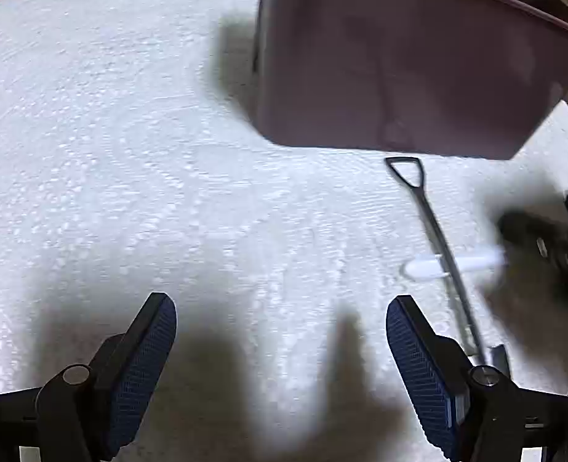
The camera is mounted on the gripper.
Q: From the camera's viewpoint, is the white textured mat located at (93, 126) closer in than point (471, 367)? Reply YES or NO.
A: NO.
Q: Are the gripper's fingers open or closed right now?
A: The gripper is open, with a wide gap between its fingers.
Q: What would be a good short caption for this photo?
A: Gripper above a utensil on a pale surface
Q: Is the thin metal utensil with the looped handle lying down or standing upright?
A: It is lying down on the surface.
Q: How far away does the shovel-shaped metal spoon located at (444, 248) sit from the point where this was shot? Answer in cm.
A: 17.4 cm.
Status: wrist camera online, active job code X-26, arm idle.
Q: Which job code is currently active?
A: The active job code is X-26.
